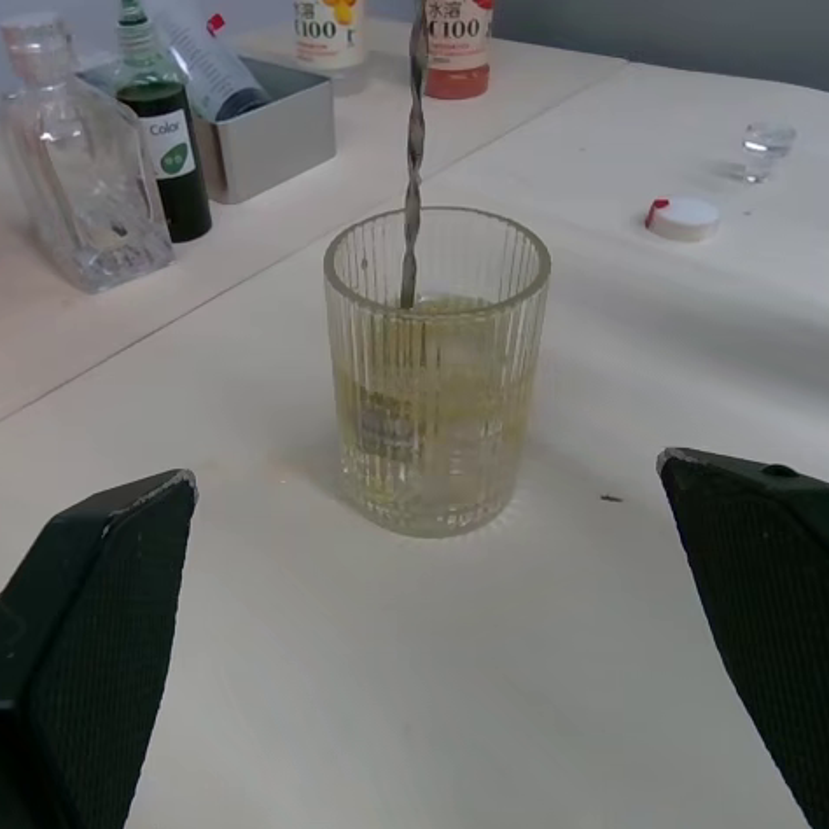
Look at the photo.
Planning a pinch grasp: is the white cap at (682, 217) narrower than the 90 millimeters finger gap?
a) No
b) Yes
b
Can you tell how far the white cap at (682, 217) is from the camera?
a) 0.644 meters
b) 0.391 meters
b
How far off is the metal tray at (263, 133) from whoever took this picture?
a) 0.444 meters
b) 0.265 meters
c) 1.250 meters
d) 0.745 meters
a
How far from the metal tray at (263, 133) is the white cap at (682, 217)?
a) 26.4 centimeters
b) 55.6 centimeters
a
